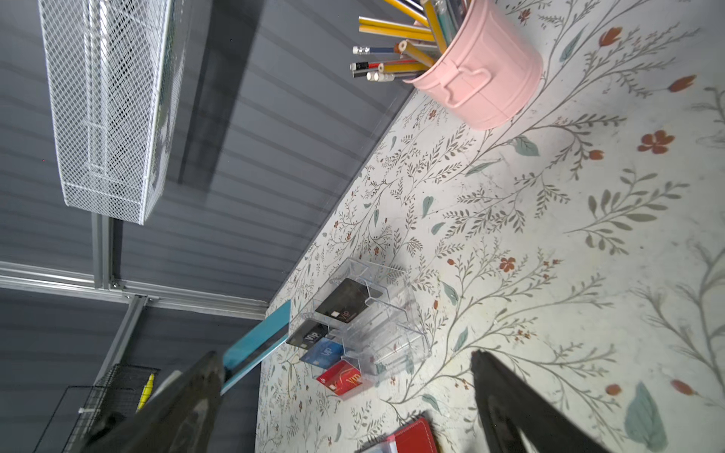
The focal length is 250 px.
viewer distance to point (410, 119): 447 mm
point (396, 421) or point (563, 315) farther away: Point (396, 421)
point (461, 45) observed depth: 219 mm
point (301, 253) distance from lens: 790 mm
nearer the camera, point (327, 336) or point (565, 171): Point (565, 171)
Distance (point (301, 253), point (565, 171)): 675 mm
